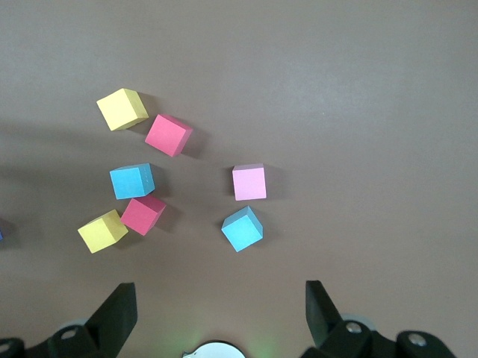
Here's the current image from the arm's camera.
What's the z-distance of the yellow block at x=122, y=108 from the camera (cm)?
The camera is 53.7 cm from the yellow block at x=122, y=108.
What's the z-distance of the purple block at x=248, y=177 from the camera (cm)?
The camera is 54.7 cm from the purple block at x=248, y=177.
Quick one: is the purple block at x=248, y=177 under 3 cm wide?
no
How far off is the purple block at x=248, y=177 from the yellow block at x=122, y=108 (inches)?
The distance is about 10.6 in.
